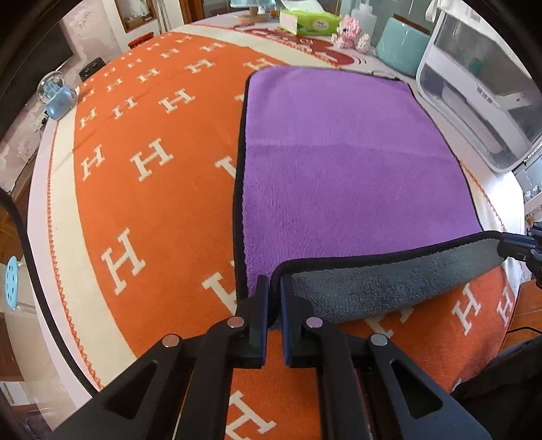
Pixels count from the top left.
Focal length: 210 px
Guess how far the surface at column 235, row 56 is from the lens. 11.1 in.
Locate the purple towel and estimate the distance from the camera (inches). column 342, row 169, 7.2 in
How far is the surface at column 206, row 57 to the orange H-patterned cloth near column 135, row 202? 12.9 in.
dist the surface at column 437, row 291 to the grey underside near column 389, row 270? 2.1 in.
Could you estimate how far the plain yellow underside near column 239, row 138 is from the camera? Not in view.
